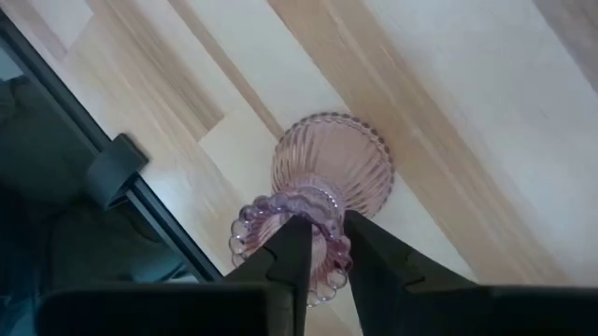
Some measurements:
Q1. Work out which of pixel (125, 49) and pixel (496, 212) is closer to the camera.
A1. pixel (496, 212)

Q2. Depth reading at pixel (406, 175)?
A2. ~17 cm

Q3. how far away is pixel (231, 60) from pixel (461, 110)
A3. ~12 cm

Q4. please estimate depth for pixel (461, 110)
A4. ~15 cm

Q5. I want to know how far pixel (581, 252) is from pixel (496, 212).
A5. ~5 cm

Q6. How far apart are pixel (406, 175) and pixel (546, 244) in real space, point to point?
A6. ~8 cm

Q7. Guess how far pixel (546, 244) is from the lens.
A7. ~16 cm

Q8. What's the z-distance of pixel (581, 252) from the camera?
A8. ~15 cm

